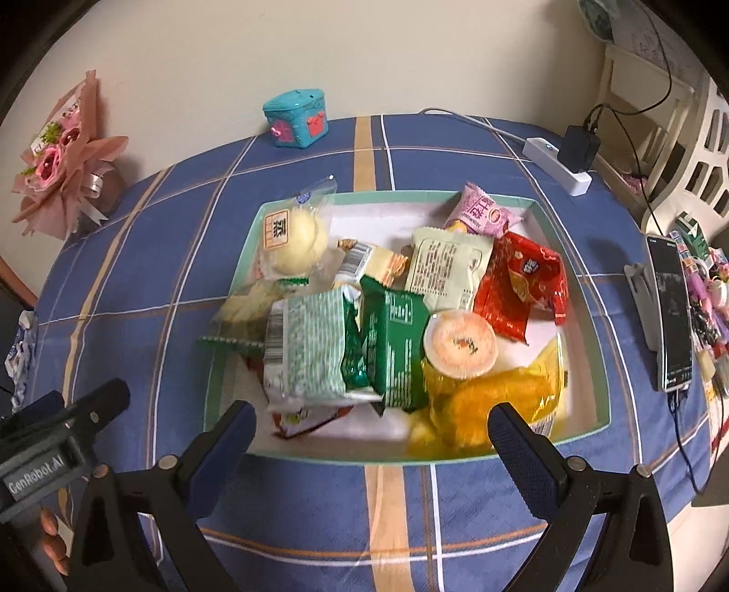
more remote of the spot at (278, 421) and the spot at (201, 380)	spot at (201, 380)
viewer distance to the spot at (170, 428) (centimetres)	18.5
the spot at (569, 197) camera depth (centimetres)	28.7
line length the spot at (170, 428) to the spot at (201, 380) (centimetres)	5.5
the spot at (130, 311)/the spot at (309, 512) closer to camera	spot at (309, 512)
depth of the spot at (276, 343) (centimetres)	15.3
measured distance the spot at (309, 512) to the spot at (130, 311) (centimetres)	30.2
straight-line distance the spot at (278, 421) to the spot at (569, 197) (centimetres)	42.7
